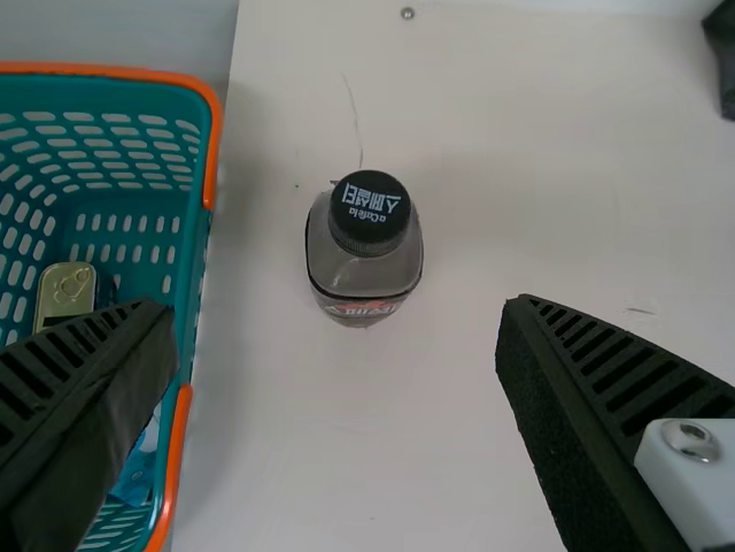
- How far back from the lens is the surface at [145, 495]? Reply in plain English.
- The distance between the camera and the surface at [145, 495] comes out to 41.1 cm.
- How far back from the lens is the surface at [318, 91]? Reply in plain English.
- The distance between the camera and the surface at [318, 91] comes out to 42.0 cm.
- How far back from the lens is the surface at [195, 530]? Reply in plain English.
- The distance between the camera and the surface at [195, 530] comes out to 31.4 cm.
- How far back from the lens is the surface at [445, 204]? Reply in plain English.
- The distance between the camera and the surface at [445, 204] comes out to 39.6 cm.
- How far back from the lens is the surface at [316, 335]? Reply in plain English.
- The distance between the camera and the surface at [316, 335] comes out to 35.8 cm.
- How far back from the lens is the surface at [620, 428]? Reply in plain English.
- The distance between the camera and the surface at [620, 428] comes out to 7.2 cm.
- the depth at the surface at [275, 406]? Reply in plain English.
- In camera coordinates, the surface at [275, 406] has a depth of 34.1 cm.
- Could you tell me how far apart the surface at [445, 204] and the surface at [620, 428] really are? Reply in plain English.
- The distance of the surface at [445, 204] from the surface at [620, 428] is about 33.5 cm.
